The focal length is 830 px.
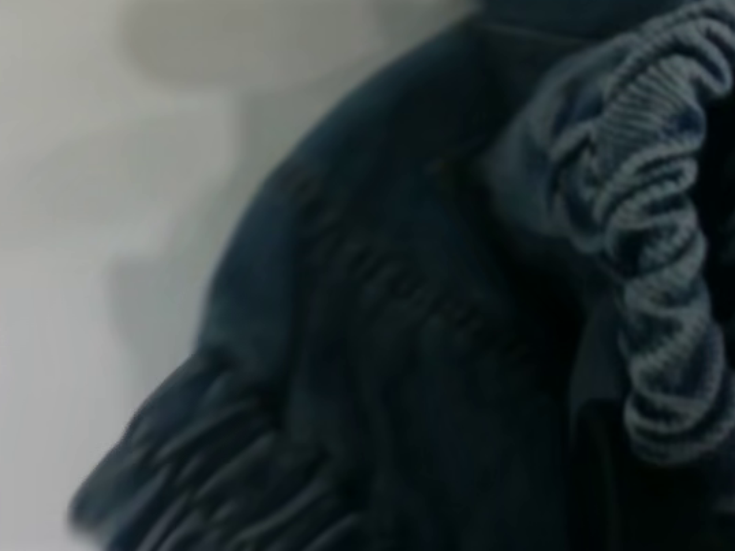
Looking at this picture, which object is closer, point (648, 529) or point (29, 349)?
point (648, 529)

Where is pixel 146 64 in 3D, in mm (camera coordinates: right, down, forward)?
(-71, -68, 270)

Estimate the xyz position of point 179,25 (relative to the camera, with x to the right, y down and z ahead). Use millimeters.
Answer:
(-60, -80, 269)

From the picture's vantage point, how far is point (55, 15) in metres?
0.265

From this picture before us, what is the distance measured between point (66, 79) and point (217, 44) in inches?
1.94

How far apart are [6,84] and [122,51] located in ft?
0.123

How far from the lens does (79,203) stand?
0.271 metres

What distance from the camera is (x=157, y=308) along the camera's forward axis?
0.906 feet

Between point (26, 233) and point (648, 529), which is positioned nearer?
point (648, 529)

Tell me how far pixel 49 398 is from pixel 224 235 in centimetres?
7.8

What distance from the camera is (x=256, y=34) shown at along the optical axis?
273 mm

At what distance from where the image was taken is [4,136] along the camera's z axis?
26.7cm

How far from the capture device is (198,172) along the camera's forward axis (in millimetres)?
275

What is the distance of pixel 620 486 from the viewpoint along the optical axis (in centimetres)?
10.1

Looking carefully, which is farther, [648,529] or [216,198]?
[216,198]

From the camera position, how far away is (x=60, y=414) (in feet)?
0.906

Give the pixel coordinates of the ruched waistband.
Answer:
(657, 282)

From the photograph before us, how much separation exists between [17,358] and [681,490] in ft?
0.741
